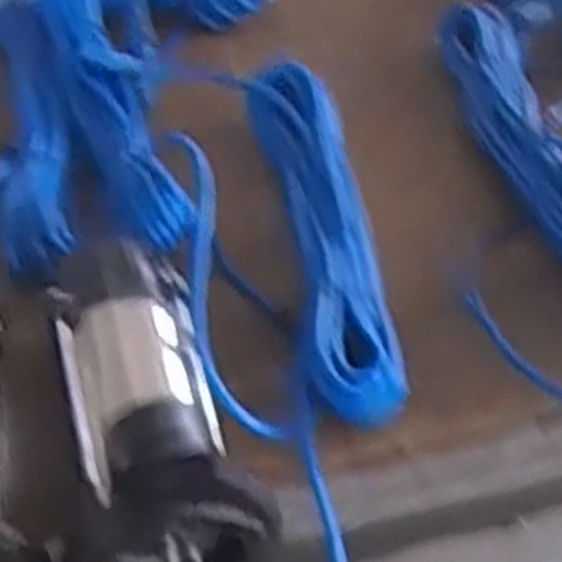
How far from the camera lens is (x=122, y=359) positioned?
2.685 ft

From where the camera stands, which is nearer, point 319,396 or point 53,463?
point 319,396

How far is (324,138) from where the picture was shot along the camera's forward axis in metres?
0.879

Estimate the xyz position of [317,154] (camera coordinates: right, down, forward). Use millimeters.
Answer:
(29, -99, 874)

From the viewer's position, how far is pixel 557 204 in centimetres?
84.7

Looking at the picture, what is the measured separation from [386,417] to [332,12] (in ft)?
1.549

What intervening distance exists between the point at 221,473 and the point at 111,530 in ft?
0.250

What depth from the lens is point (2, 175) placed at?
0.870m

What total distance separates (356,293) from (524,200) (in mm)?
174

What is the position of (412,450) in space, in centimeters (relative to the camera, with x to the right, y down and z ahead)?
(8.8, 11.4, 74.8)

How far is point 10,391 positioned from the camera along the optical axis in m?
0.862

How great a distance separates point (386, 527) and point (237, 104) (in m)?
0.389

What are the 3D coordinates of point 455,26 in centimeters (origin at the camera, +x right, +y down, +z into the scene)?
(15.8, -23.1, 100.3)

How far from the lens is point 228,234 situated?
3.172 ft

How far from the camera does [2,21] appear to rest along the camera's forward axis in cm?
103.7

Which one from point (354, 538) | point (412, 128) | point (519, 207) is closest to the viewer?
point (354, 538)

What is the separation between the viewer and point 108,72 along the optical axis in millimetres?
949

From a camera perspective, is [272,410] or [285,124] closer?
[272,410]

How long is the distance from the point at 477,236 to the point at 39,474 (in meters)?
0.398

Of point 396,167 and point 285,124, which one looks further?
point 396,167

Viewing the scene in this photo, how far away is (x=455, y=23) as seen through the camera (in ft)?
3.302

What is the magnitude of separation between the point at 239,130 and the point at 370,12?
0.215 m

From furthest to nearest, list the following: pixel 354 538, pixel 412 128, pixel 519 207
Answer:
pixel 412 128 → pixel 519 207 → pixel 354 538
